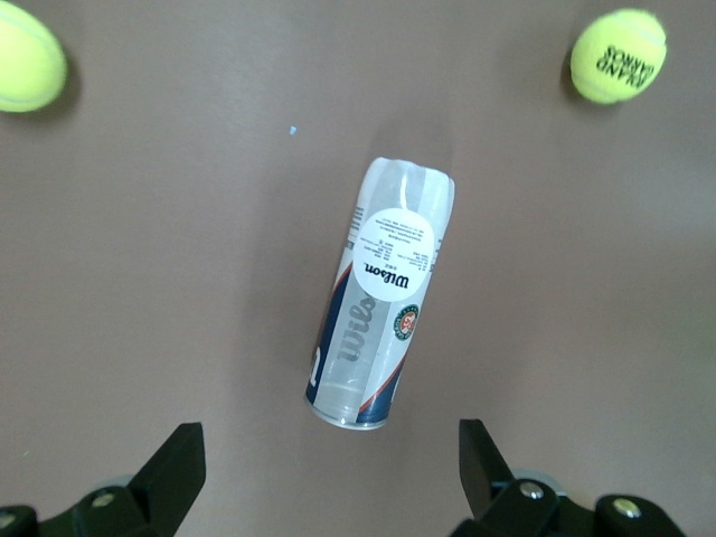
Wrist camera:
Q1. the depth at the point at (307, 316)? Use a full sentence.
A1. The point at (307, 316) is at a depth of 0.395 m.

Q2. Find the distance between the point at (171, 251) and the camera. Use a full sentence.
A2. Along the camera's viewing axis, the point at (171, 251) is 0.365 m out.

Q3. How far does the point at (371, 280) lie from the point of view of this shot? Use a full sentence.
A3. From the look of it, the point at (371, 280) is 0.327 m from the camera.

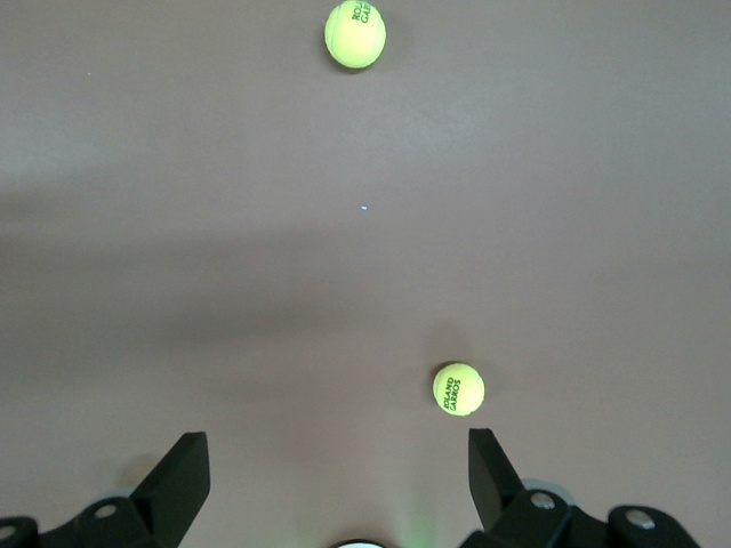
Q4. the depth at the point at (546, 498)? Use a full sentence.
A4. The point at (546, 498) is at a depth of 0.104 m.

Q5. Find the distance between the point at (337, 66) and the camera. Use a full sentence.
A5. Along the camera's viewing axis, the point at (337, 66) is 0.534 m out.

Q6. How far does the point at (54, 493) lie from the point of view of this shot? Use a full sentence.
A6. From the look of it, the point at (54, 493) is 0.650 m from the camera.

